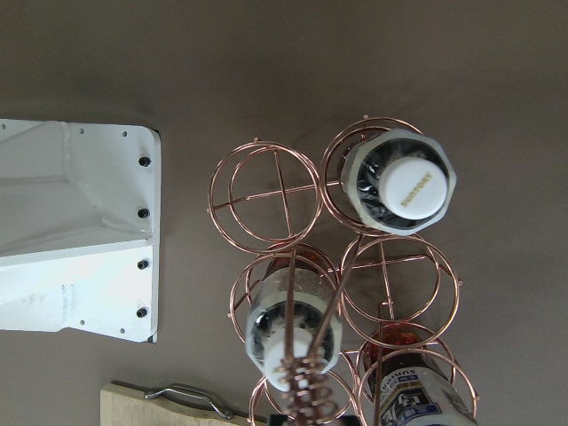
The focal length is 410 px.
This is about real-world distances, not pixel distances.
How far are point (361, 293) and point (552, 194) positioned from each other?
0.20m

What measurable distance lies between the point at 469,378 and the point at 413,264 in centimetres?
12.8

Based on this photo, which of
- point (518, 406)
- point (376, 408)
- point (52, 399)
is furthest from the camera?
point (52, 399)

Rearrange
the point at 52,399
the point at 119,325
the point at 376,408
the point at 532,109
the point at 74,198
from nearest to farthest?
the point at 376,408
the point at 532,109
the point at 74,198
the point at 119,325
the point at 52,399

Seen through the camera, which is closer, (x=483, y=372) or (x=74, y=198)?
(x=483, y=372)

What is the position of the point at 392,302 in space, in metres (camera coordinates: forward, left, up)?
(0.428, -0.112, -0.090)

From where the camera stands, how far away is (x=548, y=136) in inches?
14.61

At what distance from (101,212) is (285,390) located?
350mm

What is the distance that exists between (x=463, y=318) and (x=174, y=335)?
0.33 meters

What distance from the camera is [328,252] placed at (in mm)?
438

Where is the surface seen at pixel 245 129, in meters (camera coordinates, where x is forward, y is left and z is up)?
(0.447, 0.042, 0.093)

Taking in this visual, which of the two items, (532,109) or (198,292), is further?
(198,292)

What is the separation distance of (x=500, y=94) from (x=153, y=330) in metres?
0.46

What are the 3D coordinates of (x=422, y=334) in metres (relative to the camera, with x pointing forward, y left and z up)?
(0.422, -0.140, -0.121)

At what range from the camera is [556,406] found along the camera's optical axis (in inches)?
15.64

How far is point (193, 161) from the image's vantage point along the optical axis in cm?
46.8

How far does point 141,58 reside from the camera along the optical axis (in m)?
0.47

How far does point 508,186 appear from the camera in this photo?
15.17 inches

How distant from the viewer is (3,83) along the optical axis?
20.74 inches

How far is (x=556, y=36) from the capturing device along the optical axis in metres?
0.36

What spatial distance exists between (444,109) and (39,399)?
0.64m

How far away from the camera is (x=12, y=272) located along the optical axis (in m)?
0.39

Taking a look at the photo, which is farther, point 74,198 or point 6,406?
point 6,406
